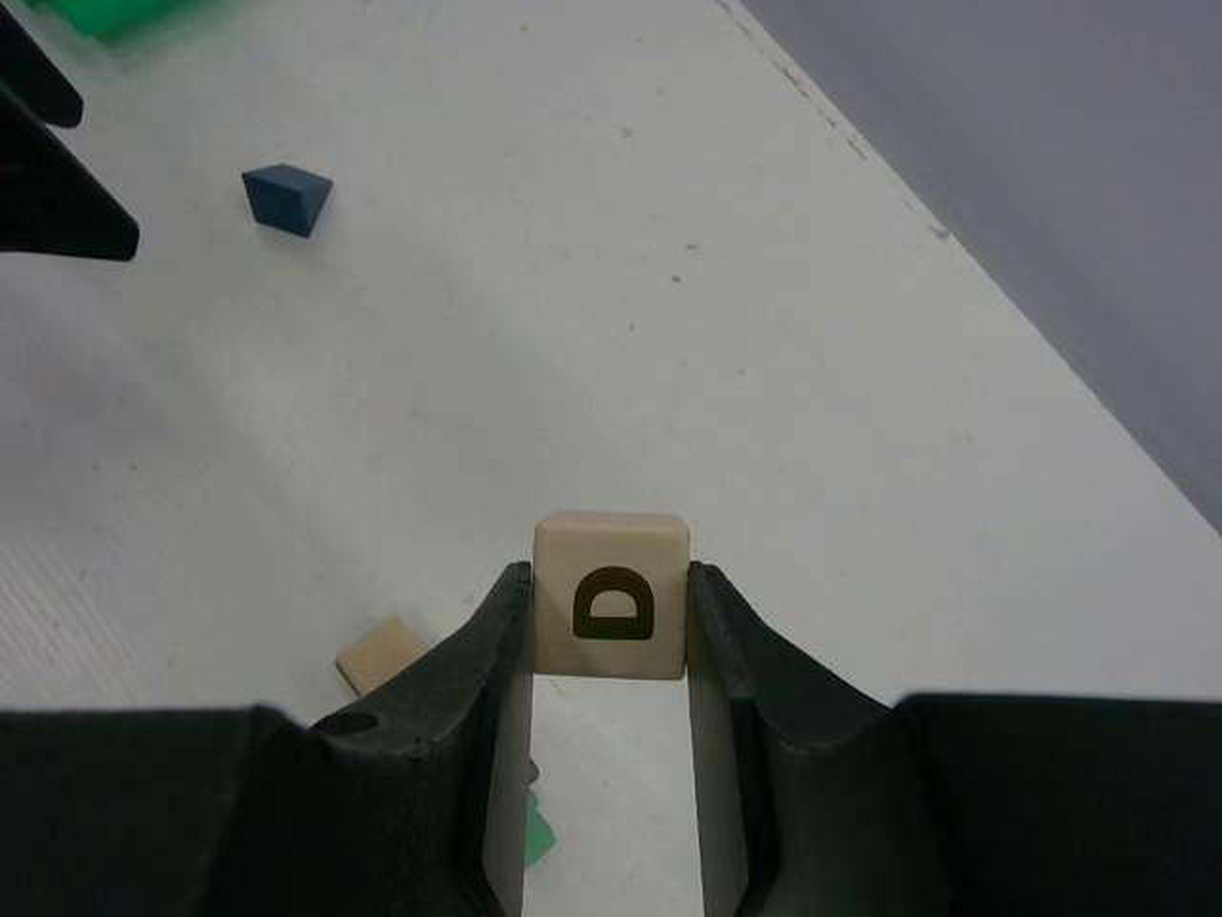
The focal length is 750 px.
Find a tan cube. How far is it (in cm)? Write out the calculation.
Location: (608, 568)
Edge pixels: (607, 675), (613, 515)
Span in pixels = √((613 - 607)² + (675 - 515)²) = 160 px
Physical span ≈ 3.0 cm
Distance = focal length × physical span / span in pixels = 750 × 3.0 / 160 = 14.1 cm
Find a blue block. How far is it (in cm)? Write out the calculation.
Location: (287, 195)
Edge pixels: (273, 225), (291, 167)
Span in pixels = √((291 - 273)² + (225 - 167)²) = 61 px
Physical span ≈ 3.2 cm
Distance = focal length × physical span / span in pixels = 750 × 3.2 / 61 = 39.3 cm
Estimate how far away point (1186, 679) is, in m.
0.47
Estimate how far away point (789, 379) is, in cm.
45.8
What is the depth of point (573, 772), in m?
0.36
